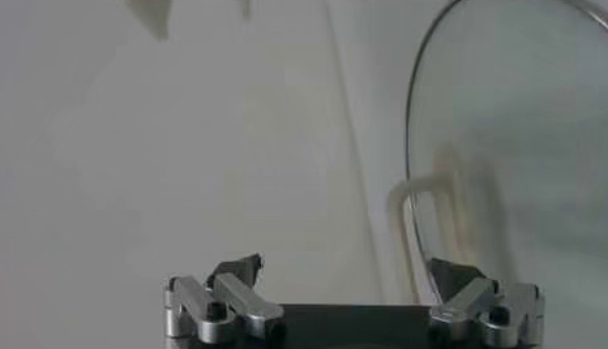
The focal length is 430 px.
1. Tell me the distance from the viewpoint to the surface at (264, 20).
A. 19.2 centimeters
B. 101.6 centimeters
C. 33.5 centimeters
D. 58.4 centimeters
D.
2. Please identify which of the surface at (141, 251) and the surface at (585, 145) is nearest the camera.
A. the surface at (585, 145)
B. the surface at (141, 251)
A.
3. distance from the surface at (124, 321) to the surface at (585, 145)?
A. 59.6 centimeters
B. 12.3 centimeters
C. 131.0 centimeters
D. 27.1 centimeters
A.
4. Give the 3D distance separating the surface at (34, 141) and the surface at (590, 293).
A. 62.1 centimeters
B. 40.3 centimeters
A.
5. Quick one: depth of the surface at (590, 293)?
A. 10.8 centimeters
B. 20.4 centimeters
B.
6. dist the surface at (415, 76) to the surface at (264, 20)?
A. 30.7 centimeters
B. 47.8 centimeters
A.
